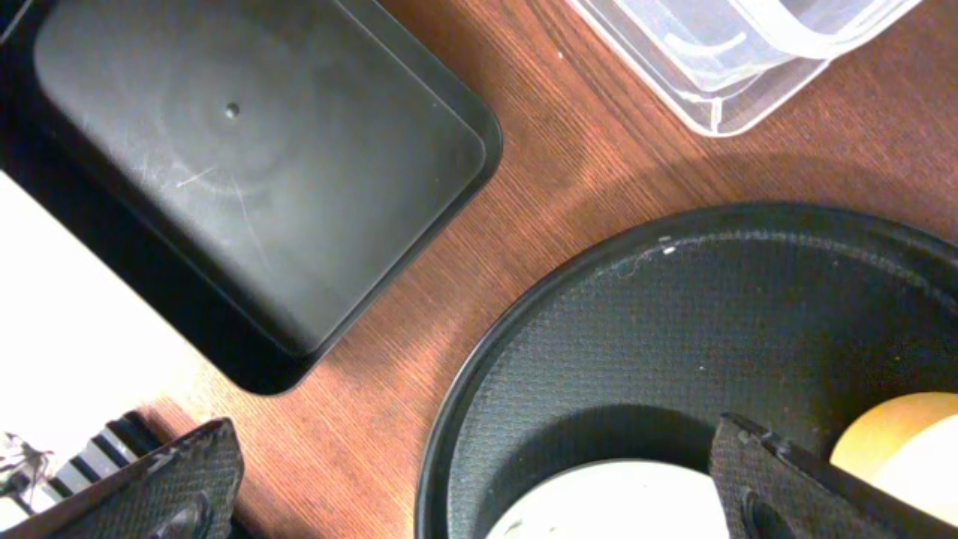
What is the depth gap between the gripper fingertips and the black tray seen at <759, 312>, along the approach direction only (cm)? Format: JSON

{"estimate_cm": 15.7}

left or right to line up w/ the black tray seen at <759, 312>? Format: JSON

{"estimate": "right"}

